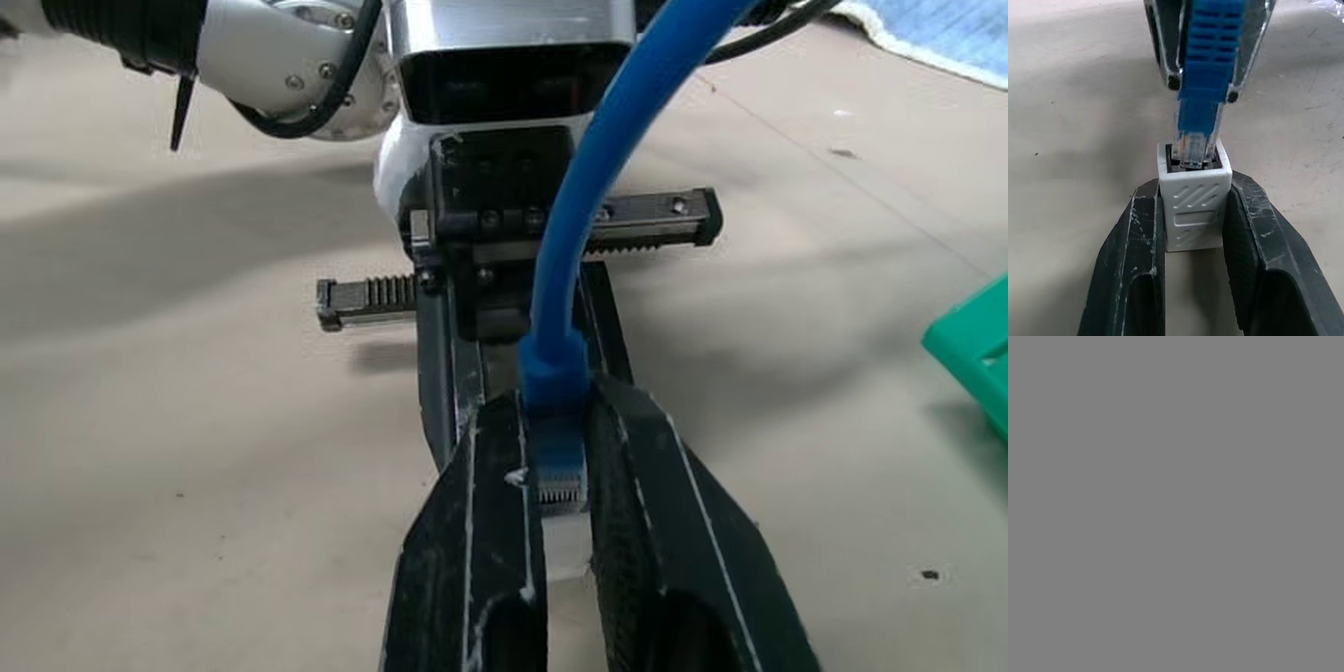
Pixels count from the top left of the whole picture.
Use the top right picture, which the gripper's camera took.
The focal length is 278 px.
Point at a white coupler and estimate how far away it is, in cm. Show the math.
Location: (1194, 209)
Edges: (1163, 198), (1227, 192)
Size in pixels = sqrt((1227 - 1163)**2 + (198 - 192)**2) = 64 px
True size ~ 1.9 cm
Depth = focal length * true size / size in pixels = 278 * 1.9 / 64 = 8.3 cm
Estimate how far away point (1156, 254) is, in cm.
6.3
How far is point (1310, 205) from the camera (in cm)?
9.9
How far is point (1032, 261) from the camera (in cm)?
9.1
